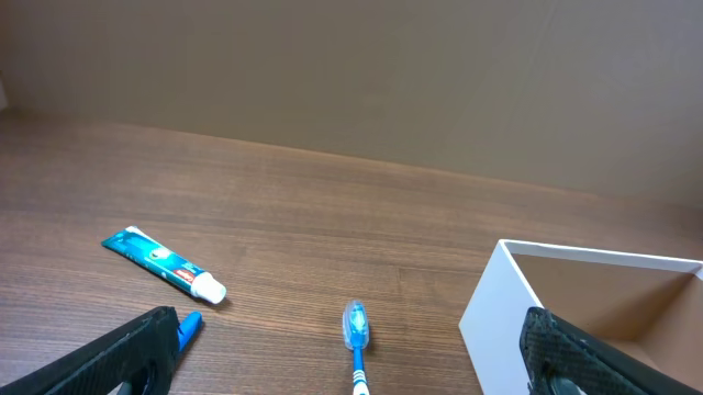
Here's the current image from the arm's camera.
measured fingertip distance to the small toothpaste tube - 27.8 cm
